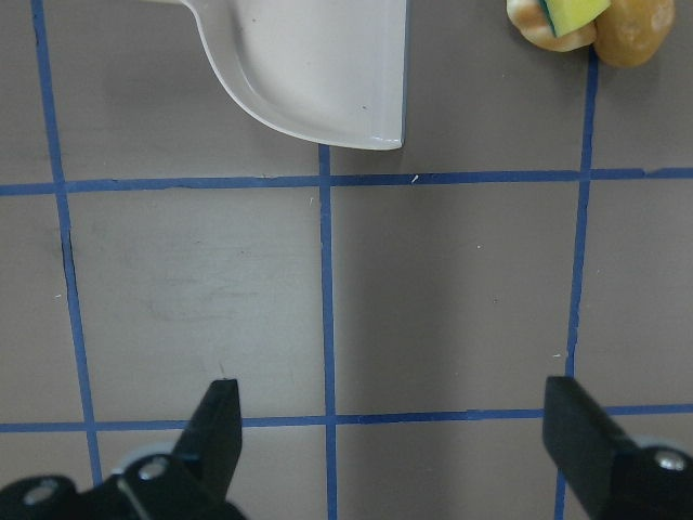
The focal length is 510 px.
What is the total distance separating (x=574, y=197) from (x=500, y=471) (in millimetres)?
287

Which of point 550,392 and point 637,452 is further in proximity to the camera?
point 550,392

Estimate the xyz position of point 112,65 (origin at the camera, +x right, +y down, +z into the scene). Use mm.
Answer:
(-209, -166, 434)

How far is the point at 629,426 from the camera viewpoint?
0.516 m

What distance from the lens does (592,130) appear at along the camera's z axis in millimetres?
455

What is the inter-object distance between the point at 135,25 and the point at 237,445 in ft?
1.357

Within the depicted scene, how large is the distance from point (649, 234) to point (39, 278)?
57.2 cm

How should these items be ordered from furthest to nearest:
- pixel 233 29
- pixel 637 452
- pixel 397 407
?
pixel 397 407 → pixel 233 29 → pixel 637 452

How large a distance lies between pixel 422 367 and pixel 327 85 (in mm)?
279

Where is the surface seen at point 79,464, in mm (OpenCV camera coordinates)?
(-279, 208, 510)

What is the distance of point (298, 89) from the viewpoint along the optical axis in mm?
441

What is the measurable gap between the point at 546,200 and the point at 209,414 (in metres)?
0.415

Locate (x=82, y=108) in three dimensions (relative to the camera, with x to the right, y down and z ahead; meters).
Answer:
(-0.238, -0.131, 0.441)

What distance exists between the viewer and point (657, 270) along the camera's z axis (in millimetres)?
483

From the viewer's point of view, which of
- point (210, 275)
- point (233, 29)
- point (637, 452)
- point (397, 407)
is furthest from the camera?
point (397, 407)

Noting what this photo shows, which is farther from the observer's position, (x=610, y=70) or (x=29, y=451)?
(x=29, y=451)

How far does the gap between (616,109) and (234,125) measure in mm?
341

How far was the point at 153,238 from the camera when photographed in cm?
46.5

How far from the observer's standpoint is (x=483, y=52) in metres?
0.439

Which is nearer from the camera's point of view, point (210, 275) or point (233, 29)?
point (233, 29)

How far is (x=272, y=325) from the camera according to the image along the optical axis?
48.5 centimetres

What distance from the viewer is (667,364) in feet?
1.650

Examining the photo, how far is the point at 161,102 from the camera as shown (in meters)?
0.441
